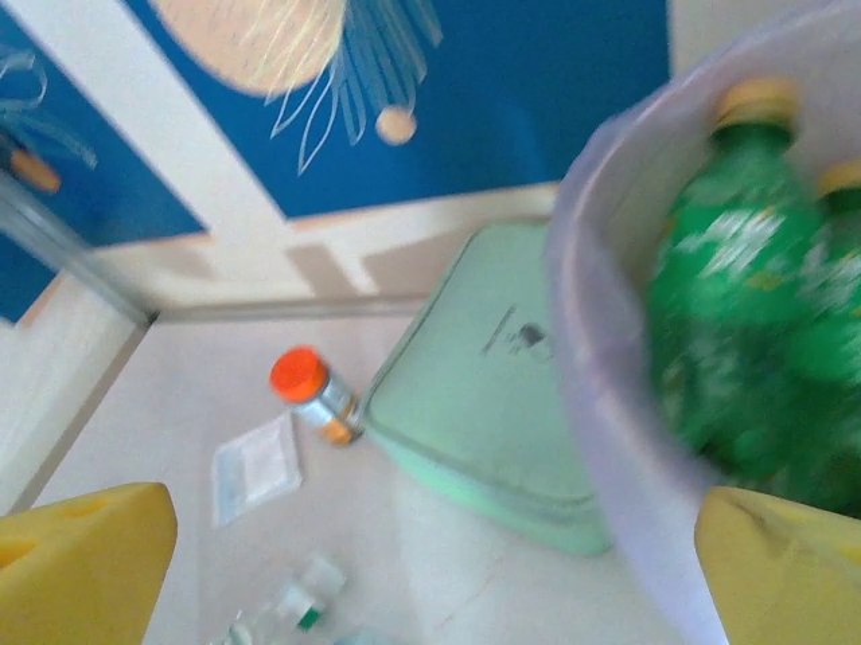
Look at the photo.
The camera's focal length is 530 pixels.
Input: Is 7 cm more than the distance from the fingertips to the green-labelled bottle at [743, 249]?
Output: no
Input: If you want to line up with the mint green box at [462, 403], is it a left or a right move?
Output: It's right for the mint green box at [462, 403].
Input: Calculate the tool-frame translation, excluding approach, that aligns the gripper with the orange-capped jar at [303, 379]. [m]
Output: Go 0.117 m to the left and 0.187 m down.
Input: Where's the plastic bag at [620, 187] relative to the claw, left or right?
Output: Right, I think.
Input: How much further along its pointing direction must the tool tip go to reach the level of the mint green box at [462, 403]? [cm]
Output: Around 27.5 cm forward.
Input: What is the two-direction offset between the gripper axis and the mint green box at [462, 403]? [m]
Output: Aligning the claw with the mint green box at [462, 403] in the gripper's own frame takes 0.023 m to the right and 0.172 m down.
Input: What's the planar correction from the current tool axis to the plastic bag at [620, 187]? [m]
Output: In the tool frame, pointing the fingers straight at the plastic bag at [620, 187] calls for a shift of 0.077 m to the right and 0.025 m up.
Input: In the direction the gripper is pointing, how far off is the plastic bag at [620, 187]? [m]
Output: 0.151 m or so.
